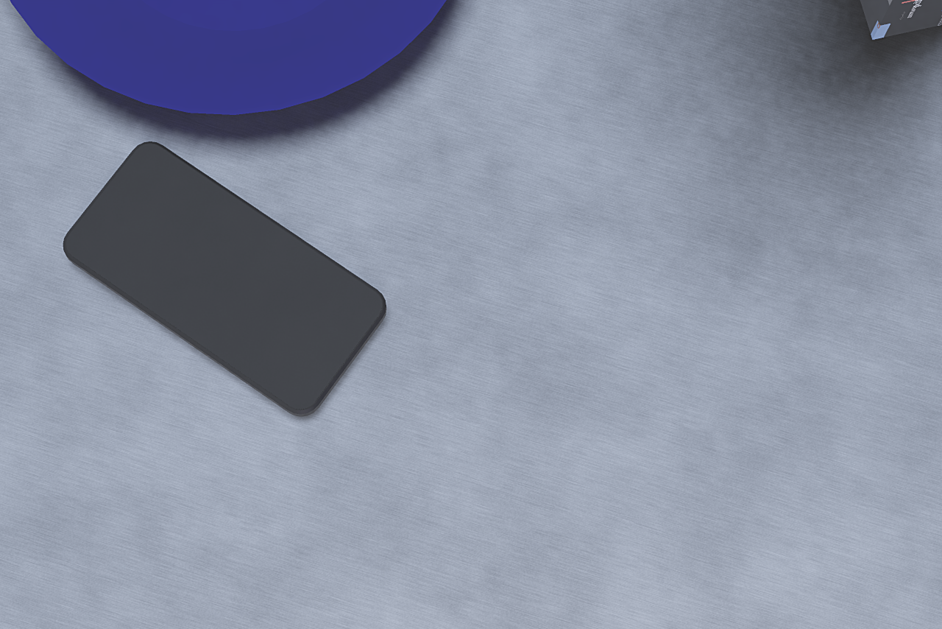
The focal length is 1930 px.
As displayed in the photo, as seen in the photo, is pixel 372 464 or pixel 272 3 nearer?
pixel 372 464

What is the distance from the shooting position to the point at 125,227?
95.6 centimetres

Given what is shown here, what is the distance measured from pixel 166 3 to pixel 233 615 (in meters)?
0.32

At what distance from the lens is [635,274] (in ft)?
3.15

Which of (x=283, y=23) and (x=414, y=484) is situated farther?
(x=283, y=23)

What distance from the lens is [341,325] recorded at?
0.94 m

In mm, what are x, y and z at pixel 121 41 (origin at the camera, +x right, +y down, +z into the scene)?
(-177, -138, 978)

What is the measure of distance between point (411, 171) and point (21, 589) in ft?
0.92

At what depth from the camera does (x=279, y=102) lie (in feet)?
3.14

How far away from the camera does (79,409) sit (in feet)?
3.08

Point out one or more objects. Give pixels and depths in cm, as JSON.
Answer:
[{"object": "phone", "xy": [225, 278], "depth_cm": 94.9}]

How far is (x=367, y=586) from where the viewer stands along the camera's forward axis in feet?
3.00

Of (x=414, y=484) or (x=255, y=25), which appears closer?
(x=414, y=484)

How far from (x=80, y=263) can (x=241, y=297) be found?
0.267 ft

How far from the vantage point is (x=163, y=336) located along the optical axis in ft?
3.11

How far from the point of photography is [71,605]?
0.91 metres

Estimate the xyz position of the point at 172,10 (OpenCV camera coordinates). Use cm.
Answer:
(-15.3, -15.6, 99.3)

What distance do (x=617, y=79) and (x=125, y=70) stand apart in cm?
24.8
